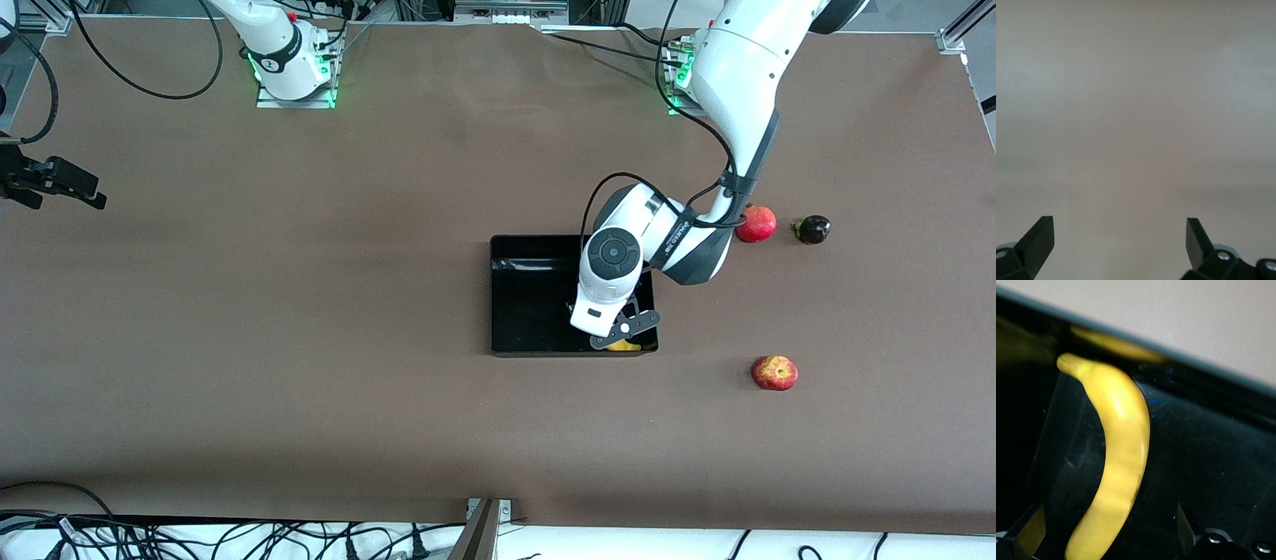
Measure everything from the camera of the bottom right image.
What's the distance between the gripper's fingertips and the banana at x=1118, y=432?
It's 5.5 cm.

